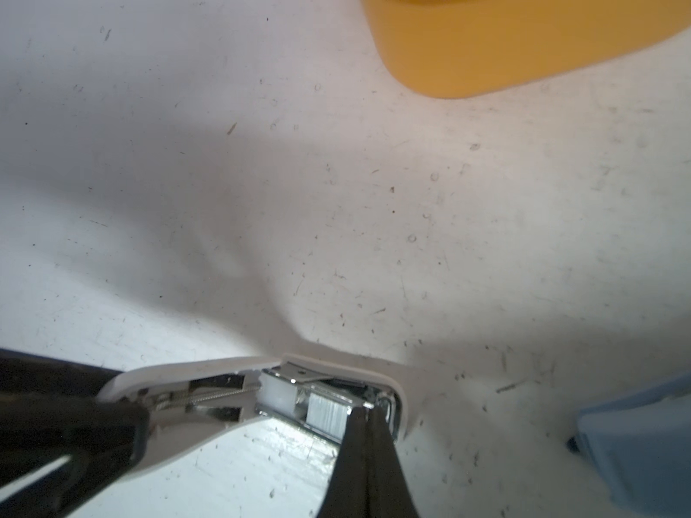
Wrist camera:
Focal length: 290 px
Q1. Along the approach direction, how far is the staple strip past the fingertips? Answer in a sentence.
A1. Measured along the approach axis, the fingertips are short of the staple strip by 1.2 centimeters.

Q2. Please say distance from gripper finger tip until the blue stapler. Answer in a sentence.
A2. The blue stapler is located 8.4 centimeters from the end effector's fingertips.

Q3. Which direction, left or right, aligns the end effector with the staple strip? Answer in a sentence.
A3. For alignment with the staple strip, the direction of travel is left.

